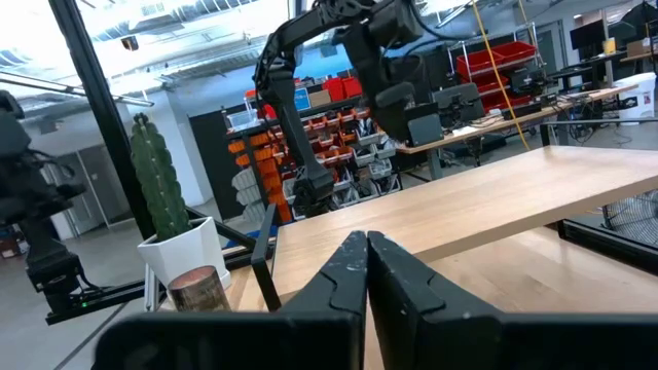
Between the spot at 117,295 and the spot at 231,65, the lens is nearest to the spot at 117,295.
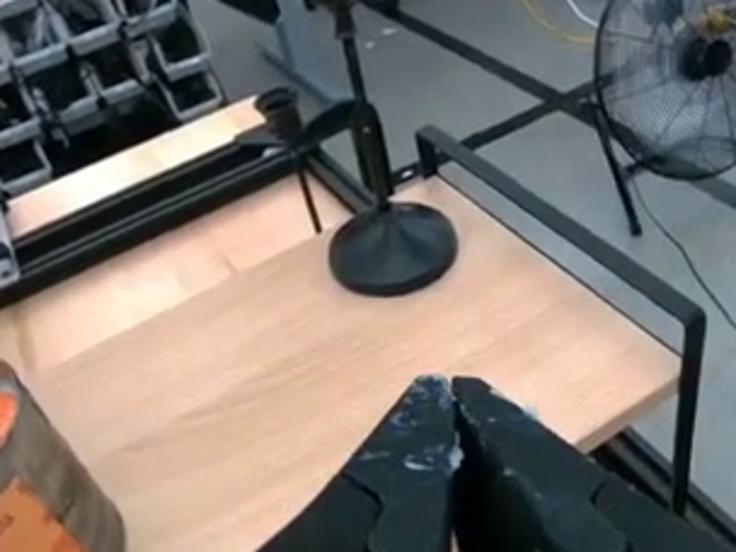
Between the spot at 562,173 and the spot at 405,81, the lens is nearest to the spot at 562,173.
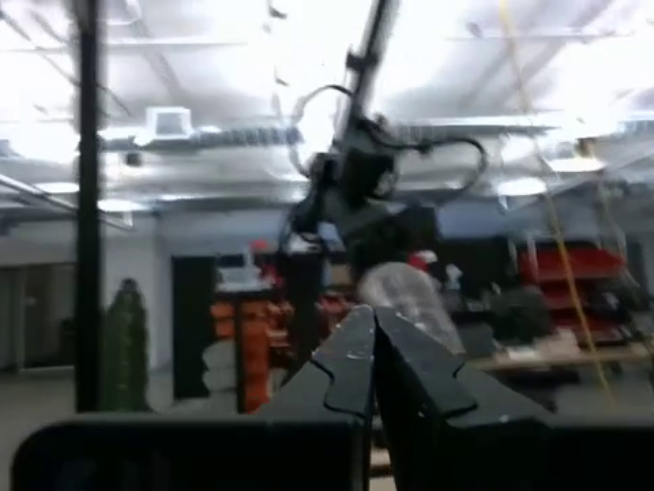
Between the spot at 32,172 and the spot at 651,51, the lens is nearest to the spot at 651,51.
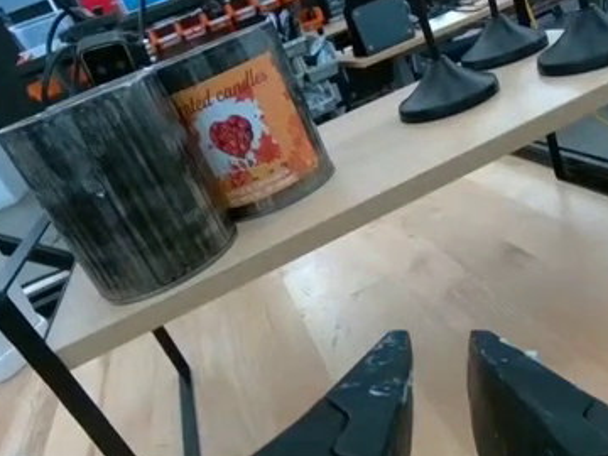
Between the spot at 330,49 and the spot at 130,281, the lens is nearest to the spot at 130,281.
